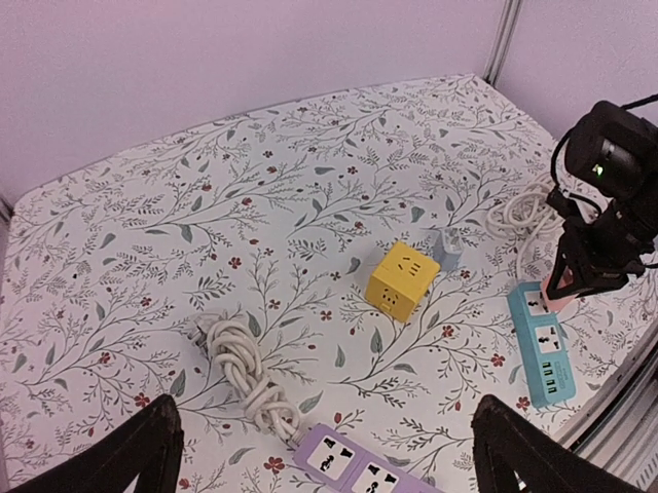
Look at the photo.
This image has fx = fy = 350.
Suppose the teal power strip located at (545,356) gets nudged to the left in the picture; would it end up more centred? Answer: Yes
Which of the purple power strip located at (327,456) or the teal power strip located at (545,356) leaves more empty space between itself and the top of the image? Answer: The purple power strip
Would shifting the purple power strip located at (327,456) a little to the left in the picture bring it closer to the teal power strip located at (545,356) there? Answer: No
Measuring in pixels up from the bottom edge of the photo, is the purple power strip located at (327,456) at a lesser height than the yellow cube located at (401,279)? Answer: Yes
